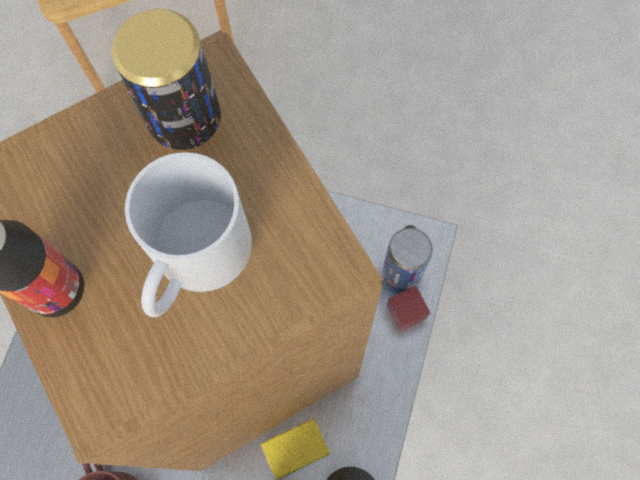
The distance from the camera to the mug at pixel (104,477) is 113.6 centimetres.
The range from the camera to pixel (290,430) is 113.2 centimetres.
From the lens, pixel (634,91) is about 218.5 centimetres away.
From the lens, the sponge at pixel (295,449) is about 112.3 centimetres away.
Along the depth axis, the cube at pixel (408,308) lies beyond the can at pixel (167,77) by 61.1 centimetres.
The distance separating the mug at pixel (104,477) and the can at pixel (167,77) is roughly 77.9 centimetres.
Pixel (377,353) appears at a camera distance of 119.3 centimetres.
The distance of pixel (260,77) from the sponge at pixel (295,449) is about 135.2 centimetres.
